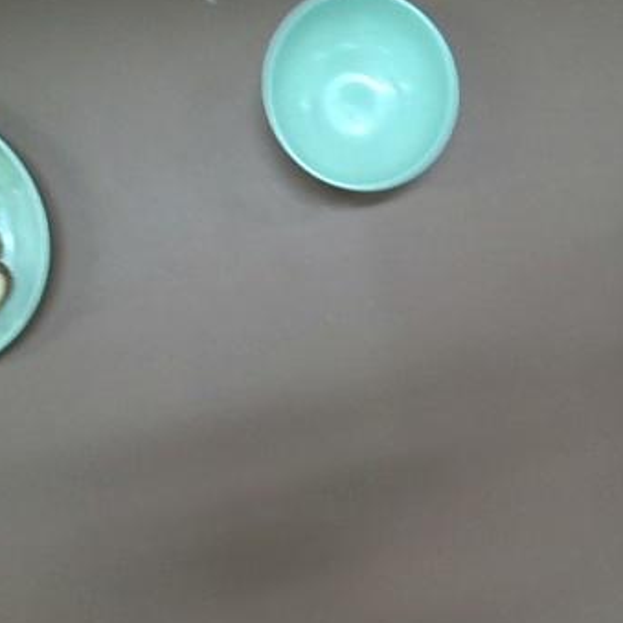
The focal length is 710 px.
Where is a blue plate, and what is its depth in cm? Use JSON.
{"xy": [361, 72], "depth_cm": 52.8}
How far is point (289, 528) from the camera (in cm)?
59.5
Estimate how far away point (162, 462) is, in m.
0.57
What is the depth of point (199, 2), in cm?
52.3
